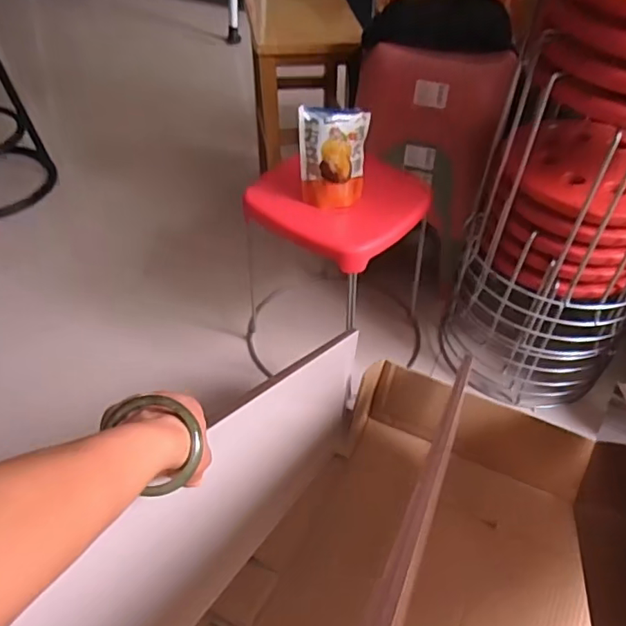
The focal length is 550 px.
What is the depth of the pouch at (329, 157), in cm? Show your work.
Edge pixels: (334, 109), (334, 209)
True size ≈ 16.2 cm
Size in the image = 209 − 109 = 100 px
Distance from the camera = focal length × true size / size in the image = 550 × 16.2 / 100 = 89.1 cm
